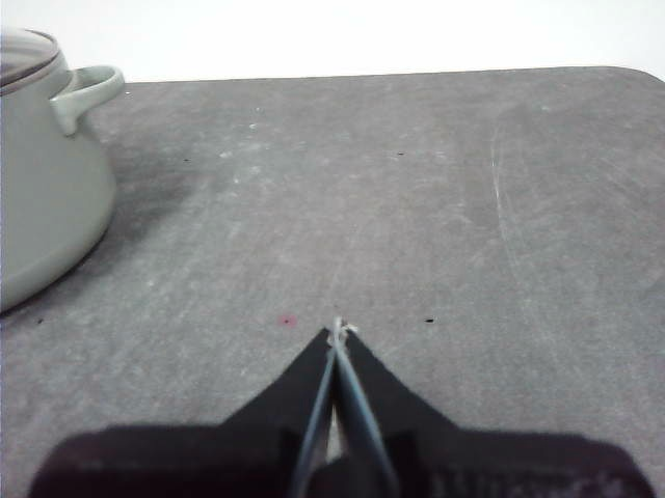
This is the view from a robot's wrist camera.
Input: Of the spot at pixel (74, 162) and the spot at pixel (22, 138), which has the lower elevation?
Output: The spot at pixel (74, 162).
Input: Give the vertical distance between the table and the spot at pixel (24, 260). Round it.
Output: 0.04m.
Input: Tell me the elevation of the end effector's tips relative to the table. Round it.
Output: 0.11m.
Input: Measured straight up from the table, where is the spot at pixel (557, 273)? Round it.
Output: 0.00m.
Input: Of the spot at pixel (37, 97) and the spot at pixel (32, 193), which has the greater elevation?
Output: The spot at pixel (37, 97).
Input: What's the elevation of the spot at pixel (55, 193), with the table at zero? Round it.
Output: 0.07m.
